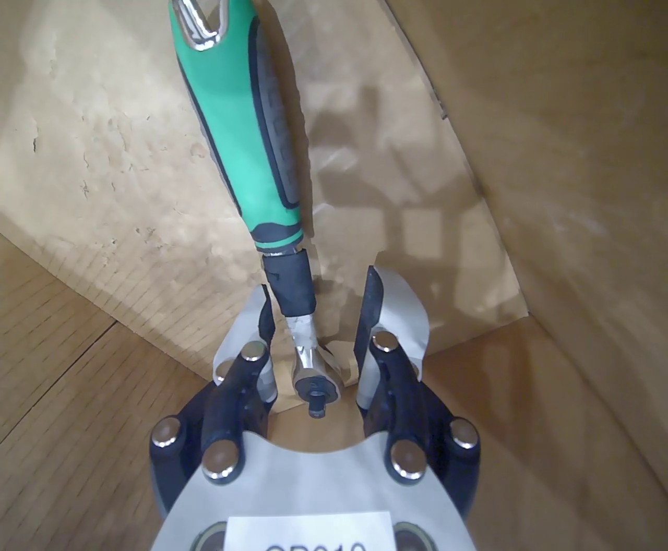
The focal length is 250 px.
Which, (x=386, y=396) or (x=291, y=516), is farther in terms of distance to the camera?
(x=386, y=396)

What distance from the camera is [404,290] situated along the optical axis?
10.4 centimetres

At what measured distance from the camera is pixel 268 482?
0.053 metres

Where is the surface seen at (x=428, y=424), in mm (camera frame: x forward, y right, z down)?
(66, 26, 40)

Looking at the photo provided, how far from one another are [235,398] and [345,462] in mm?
34

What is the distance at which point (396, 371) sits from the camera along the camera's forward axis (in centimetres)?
7.7

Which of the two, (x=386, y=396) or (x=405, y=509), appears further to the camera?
(x=386, y=396)

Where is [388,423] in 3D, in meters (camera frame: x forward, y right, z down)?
(0.067, 0.016, 0.040)

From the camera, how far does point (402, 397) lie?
70 millimetres

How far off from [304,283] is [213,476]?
10.1cm

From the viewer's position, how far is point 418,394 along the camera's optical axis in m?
0.072

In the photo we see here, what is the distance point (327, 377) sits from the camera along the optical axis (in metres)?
0.180

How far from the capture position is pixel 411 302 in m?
0.099

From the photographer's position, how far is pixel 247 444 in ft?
0.197

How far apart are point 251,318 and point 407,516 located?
7.8 centimetres

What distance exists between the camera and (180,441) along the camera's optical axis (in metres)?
0.064

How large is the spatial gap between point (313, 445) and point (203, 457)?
7.04 inches

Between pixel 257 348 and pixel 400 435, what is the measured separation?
2.00 inches

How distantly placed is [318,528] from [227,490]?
2.0 cm

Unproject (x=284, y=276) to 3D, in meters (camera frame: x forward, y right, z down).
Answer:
(0.141, -0.025, 0.002)
